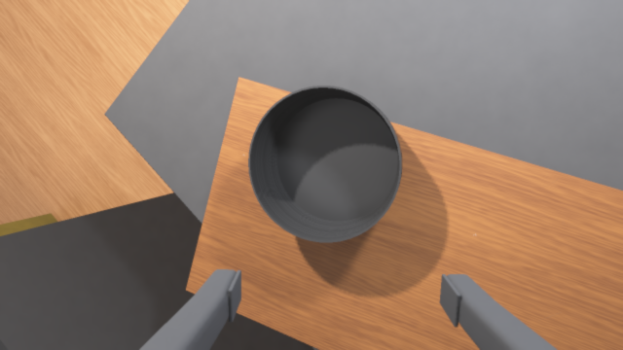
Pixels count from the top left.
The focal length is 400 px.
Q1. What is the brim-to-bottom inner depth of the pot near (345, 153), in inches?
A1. ~2.9 inches

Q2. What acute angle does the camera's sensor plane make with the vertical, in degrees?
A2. ~73 deg

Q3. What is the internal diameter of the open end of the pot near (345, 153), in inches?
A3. ~6.8 inches

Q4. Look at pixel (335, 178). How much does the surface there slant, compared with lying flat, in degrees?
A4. ~0 deg

